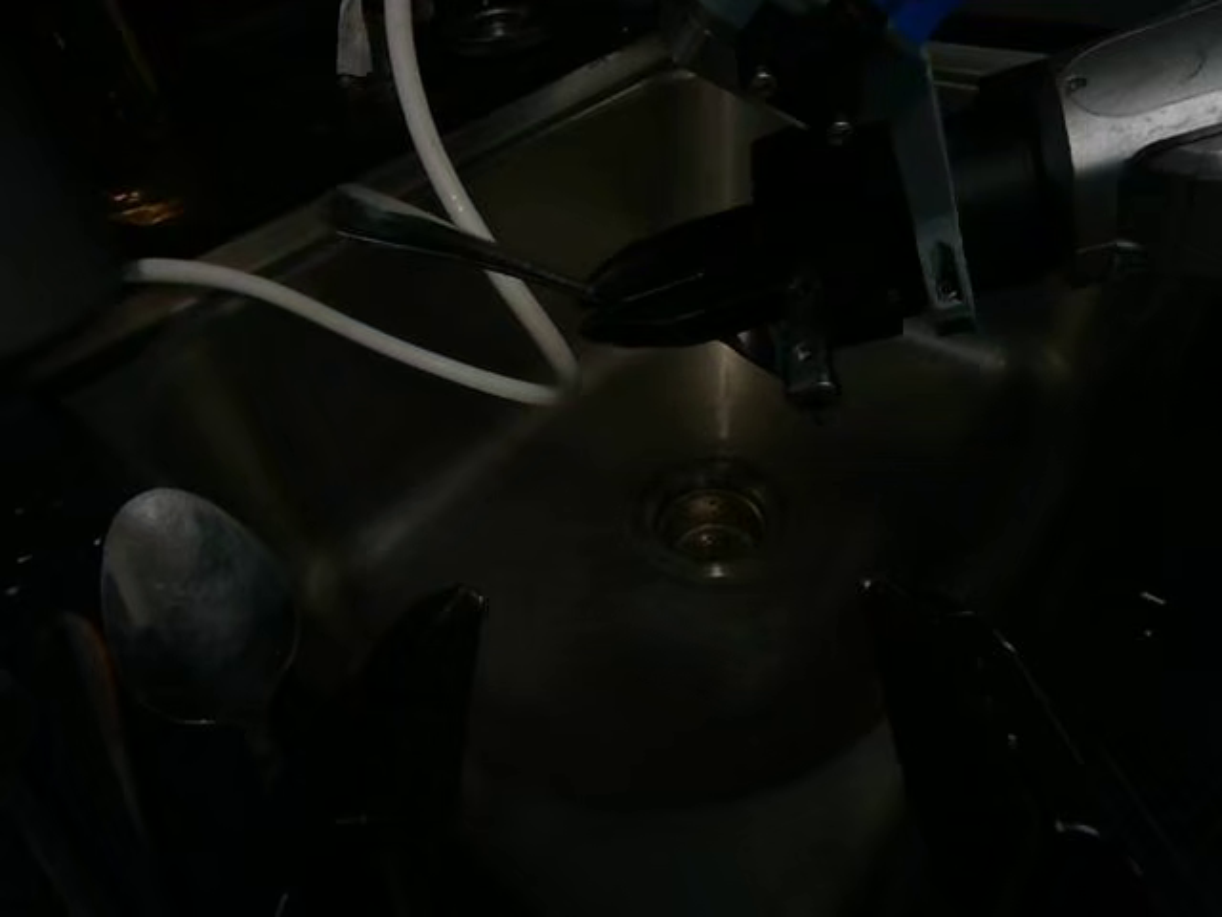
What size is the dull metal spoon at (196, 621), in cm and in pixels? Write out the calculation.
True size ≈ 5.4 cm
Endpoints: (183, 723), (212, 505)
Size in pixels = sqrt((212 - 183)^2 + (723 - 505)^2) = 220 px
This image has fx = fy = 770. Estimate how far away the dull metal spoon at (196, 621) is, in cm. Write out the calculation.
Distance = focal length * true size / size in pixels = 770 * 5.4 / 220 = 18.9 cm
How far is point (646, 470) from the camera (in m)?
0.530
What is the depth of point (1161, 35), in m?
0.168
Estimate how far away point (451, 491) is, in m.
0.504
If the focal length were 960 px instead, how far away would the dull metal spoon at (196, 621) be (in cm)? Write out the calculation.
Distance = focal length * true size / size in pixels = 960 * 5.4 / 220 = 23.6 cm
